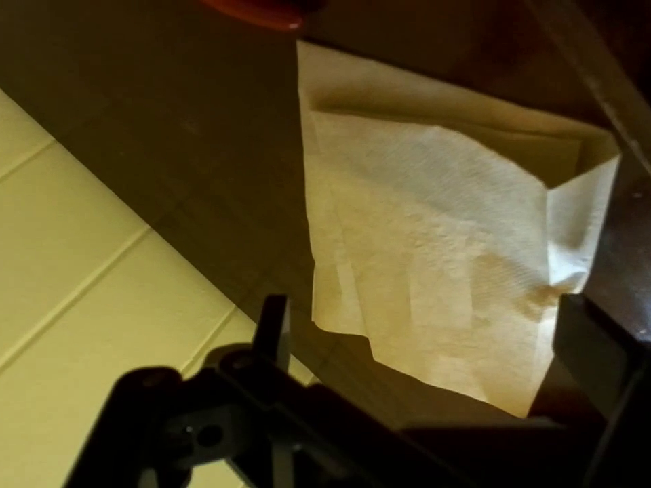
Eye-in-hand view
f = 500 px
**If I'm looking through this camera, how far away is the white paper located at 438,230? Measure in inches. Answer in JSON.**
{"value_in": 7.2}

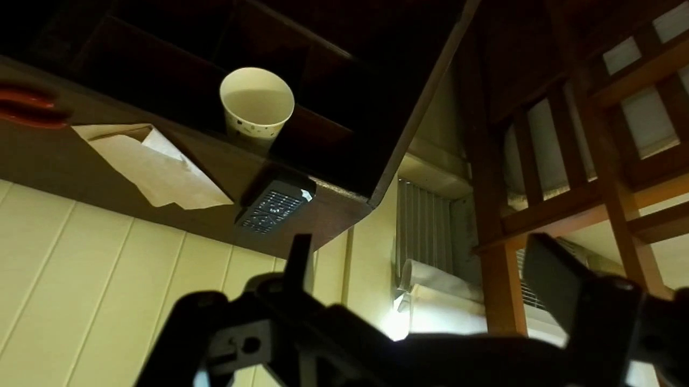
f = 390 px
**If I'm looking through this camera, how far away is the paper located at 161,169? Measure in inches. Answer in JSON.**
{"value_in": 19.3}

